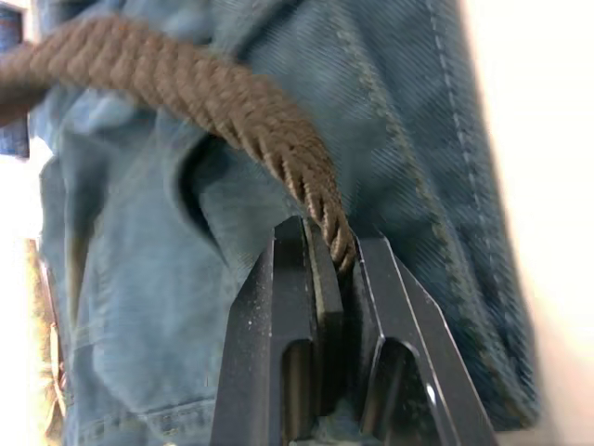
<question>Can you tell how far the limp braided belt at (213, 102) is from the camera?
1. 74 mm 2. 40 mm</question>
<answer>1</answer>
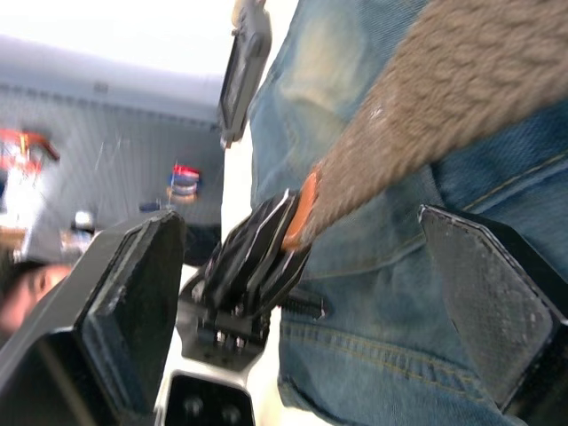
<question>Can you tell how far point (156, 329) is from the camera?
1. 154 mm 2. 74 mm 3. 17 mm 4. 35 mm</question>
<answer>2</answer>
